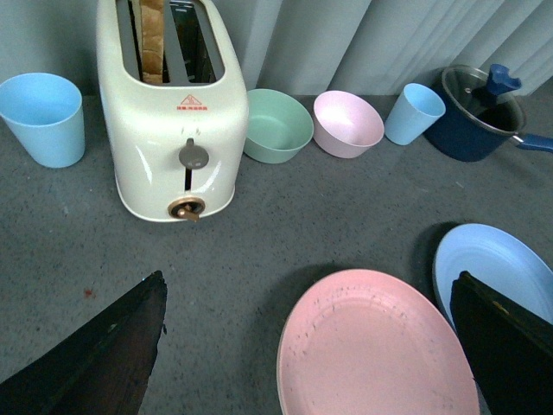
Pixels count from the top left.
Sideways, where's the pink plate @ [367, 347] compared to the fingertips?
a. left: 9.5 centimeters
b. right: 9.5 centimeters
b. right: 9.5 centimeters
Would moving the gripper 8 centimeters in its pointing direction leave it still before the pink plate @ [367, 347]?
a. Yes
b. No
a. Yes
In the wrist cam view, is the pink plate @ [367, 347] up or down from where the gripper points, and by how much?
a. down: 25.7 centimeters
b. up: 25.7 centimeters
a. down: 25.7 centimeters
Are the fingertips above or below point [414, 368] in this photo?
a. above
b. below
a. above
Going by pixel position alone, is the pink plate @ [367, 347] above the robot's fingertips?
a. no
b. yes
a. no
